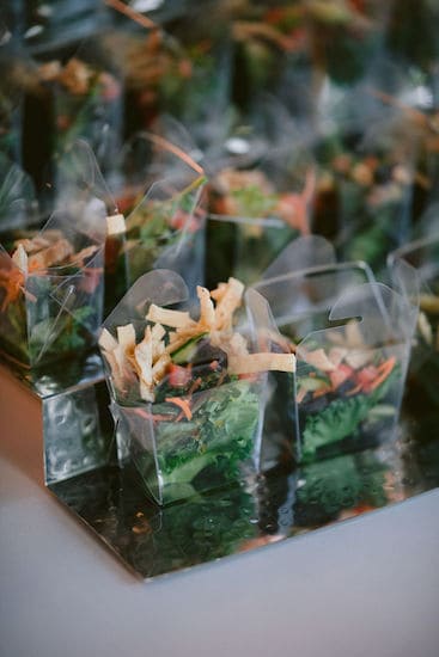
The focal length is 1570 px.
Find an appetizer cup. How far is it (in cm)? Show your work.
Position in the image: (190, 387)
Endpoints: (162, 270), (214, 485)
Size in pixels = sqrt((214 - 162)**2 + (485 - 270)**2) = 221 px
Real size ~ 9.4 cm
Distance from the camera = focal length * real size / size in pixels = 1570 * 9.4 / 221 = 66.8 cm
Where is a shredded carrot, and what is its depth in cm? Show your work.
Position in the image: (152, 416)
Endpoints: (134, 411), (171, 419)
Size in pixels = sqrt((171 - 134)**2 + (419 - 411)**2) = 38 px
Real size ~ 1.6 cm
Distance from the camera = focal length * real size / size in pixels = 1570 * 1.6 / 38 = 66.1 cm
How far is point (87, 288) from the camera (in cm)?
73.2
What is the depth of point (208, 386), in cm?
65.7
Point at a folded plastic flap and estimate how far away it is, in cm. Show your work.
Position in the image: (147, 295)
Endpoints: (103, 324), (181, 277)
Size in pixels = sqrt((181 - 103)**2 + (324 - 277)**2) = 91 px
Real size ~ 4.0 cm
Distance from the camera = focal length * real size / size in pixels = 1570 * 4.0 / 91 = 69.0 cm
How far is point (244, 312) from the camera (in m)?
0.706
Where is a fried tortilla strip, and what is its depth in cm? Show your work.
Position in the image: (145, 366)
Endpoints: (146, 327), (146, 400)
Size in pixels = 400 - 327 = 73 px
Real size ~ 3.0 cm
Distance from the camera = focal length * real size / size in pixels = 1570 * 3.0 / 73 = 64.5 cm
